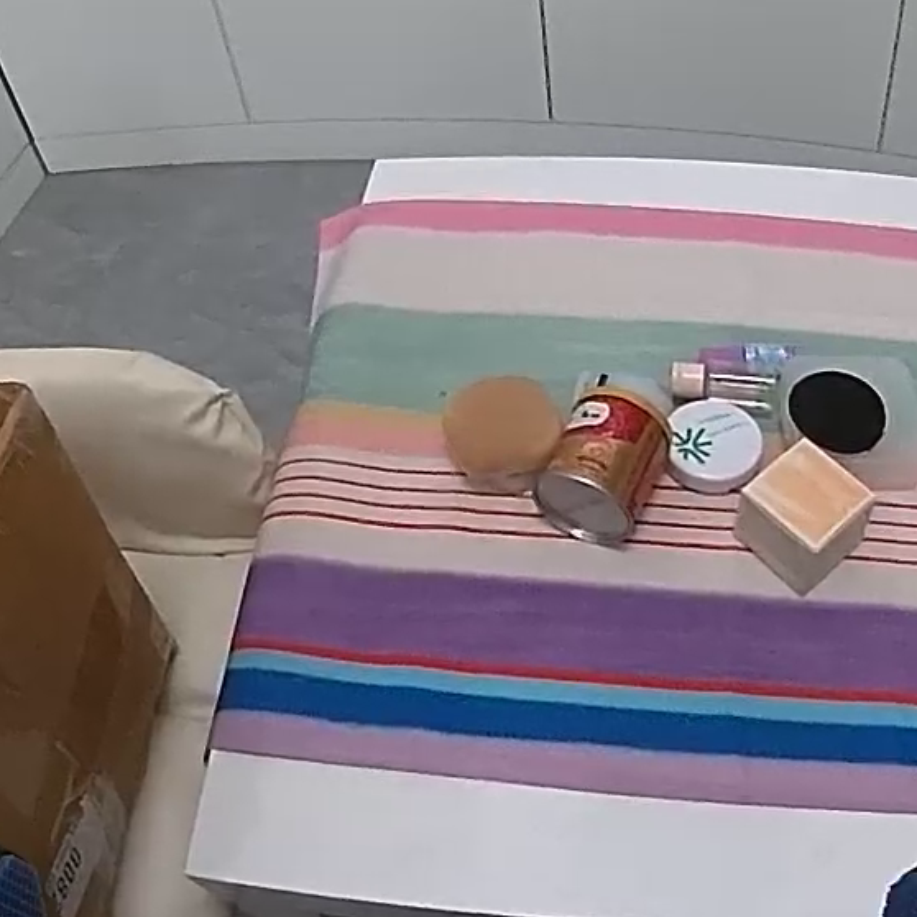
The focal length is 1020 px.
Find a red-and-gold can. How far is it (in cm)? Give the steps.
Position in the image: (600, 475)
Edge pixels: (570, 532), (639, 392)
Size in the image = √((639 − 570)² + (532 − 392)²) = 156 px
Real size ≈ 8.1 cm
Depth = focal length × real size / size in the image = 1020 × 8.1 / 156 = 53.0 cm
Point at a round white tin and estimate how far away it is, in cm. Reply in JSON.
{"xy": [718, 447], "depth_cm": 54.1}
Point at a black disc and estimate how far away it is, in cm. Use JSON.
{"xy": [838, 406], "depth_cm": 52.2}
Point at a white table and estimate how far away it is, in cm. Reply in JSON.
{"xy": [617, 850], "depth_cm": 45.0}
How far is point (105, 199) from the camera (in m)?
1.530
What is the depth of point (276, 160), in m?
1.511
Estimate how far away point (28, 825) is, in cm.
40.9
